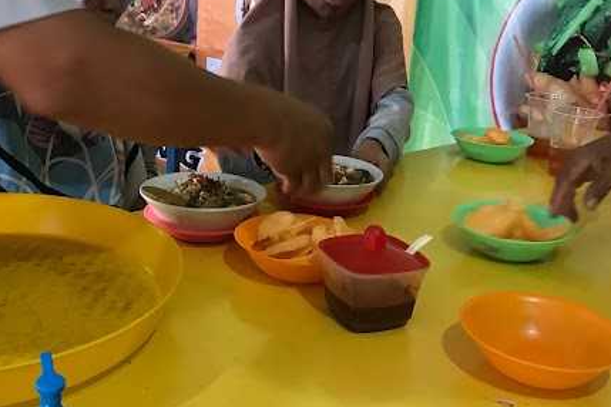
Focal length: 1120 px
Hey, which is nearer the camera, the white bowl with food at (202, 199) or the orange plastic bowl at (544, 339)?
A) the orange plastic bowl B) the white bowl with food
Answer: A) the orange plastic bowl
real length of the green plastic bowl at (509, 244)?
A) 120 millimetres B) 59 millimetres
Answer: A) 120 millimetres
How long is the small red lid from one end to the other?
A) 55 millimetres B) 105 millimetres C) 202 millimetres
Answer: B) 105 millimetres
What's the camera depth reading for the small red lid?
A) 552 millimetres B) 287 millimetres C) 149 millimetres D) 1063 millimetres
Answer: D) 1063 millimetres
